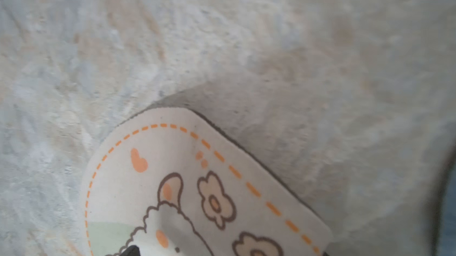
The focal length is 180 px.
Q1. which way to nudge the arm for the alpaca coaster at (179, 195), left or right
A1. left

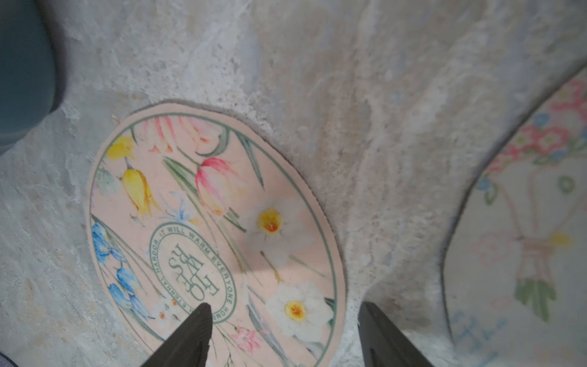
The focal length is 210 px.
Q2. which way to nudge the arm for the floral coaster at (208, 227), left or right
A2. left

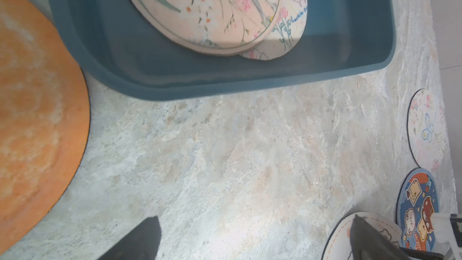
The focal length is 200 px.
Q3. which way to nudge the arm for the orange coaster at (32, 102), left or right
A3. left

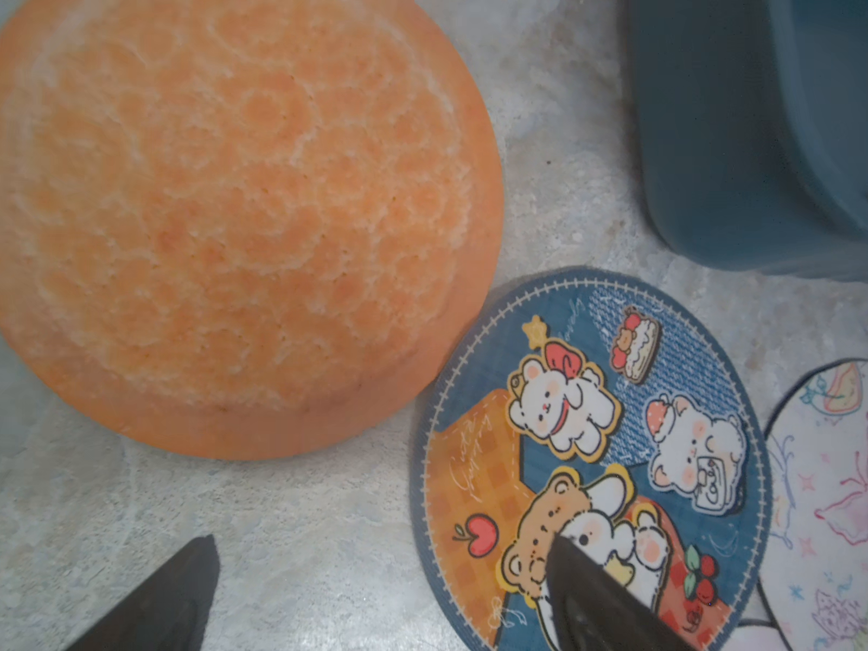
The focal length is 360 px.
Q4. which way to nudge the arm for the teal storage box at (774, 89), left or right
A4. right

